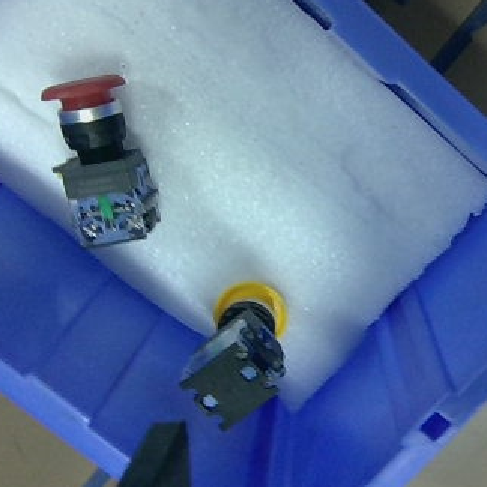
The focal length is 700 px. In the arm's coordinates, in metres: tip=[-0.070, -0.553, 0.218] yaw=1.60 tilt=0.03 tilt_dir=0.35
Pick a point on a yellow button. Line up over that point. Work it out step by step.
Yellow button: at (238, 361)
Going straight down, the gripper lands at: (365, 240)
Offset right in the picture ≈ -0.057 m
Offset up in the picture ≈ -0.034 m
Picture right, in the arm's axes = (cos(yaw), sin(yaw)) = (cos(1.60), sin(1.60)) = (-0.029, 1.000)
Picture up, in the arm's axes = (-sin(yaw), cos(yaw)) = (-1.000, -0.029)
Move = offset right * picture right + offset up * picture up = -0.057 * (-0.029, 1.000) + (-0.034) * (-1.000, -0.029) = (0.036, -0.056) m
Target = tip + move = (-0.070, -0.553) + (0.036, -0.056) = (-0.034, -0.609) m
Distance to move = sqrt(0.036^2 + (-0.056)^2) = 0.067 m
Lined up before moving (within 0.02 m)? 0.067 >= 0.02, so no
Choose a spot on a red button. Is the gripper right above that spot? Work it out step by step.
Red button: at (95, 161)
Going straight down, the gripper lands at: (365, 240)
Offset right in the picture ≈ -0.128 m
Offset up in the picture ≈ 0.049 m
Picture right, in the arm's axes = (cos(yaw), sin(yaw)) = (cos(1.60), sin(1.60)) = (-0.029, 1.000)
Picture up, in the arm's axes = (-sin(yaw), cos(yaw)) = (-1.000, -0.029)
Move = offset right * picture right + offset up * picture up = -0.128 * (-0.029, 1.000) + 0.049 * (-1.000, -0.029) = (-0.045, -0.129) m
Target = tip + move = (-0.070, -0.553) + (-0.045, -0.129) = (-0.115, -0.682) m
Distance to move = sqrt((-0.045)^2 + (-0.129)^2) = 0.137 m
Lined up (within 0.02 m)? 0.137 >= 0.02, so no
